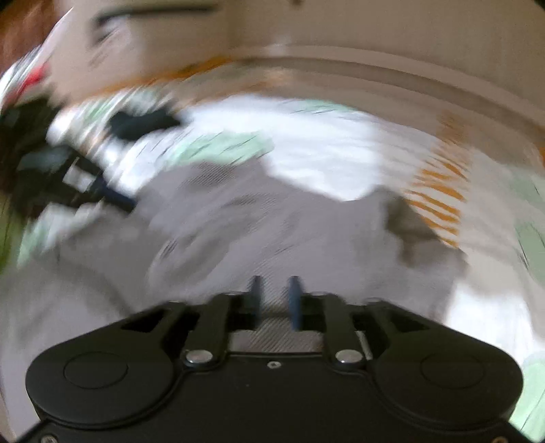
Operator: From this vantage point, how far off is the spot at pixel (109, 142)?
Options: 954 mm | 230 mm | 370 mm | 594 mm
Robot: 594 mm
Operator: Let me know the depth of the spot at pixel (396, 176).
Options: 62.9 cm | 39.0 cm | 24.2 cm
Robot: 39.0 cm
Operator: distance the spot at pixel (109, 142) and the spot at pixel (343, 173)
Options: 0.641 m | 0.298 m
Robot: 0.641 m
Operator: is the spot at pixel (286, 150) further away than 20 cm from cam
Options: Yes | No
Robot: Yes
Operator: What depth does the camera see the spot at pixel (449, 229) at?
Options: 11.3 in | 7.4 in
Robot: 11.3 in
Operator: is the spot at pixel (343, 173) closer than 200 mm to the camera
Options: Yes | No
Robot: No
